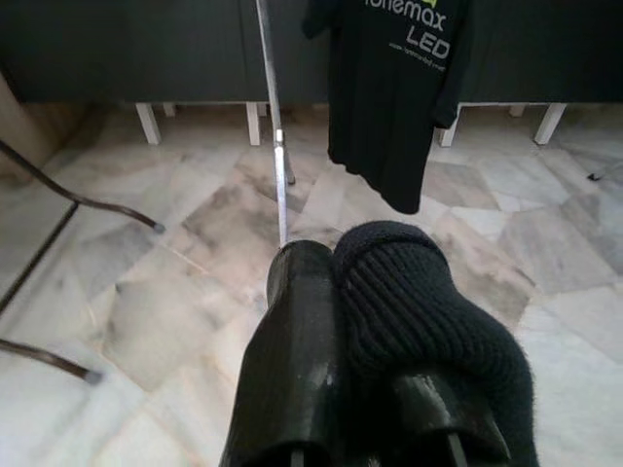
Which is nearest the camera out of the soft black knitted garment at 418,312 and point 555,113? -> soft black knitted garment at 418,312
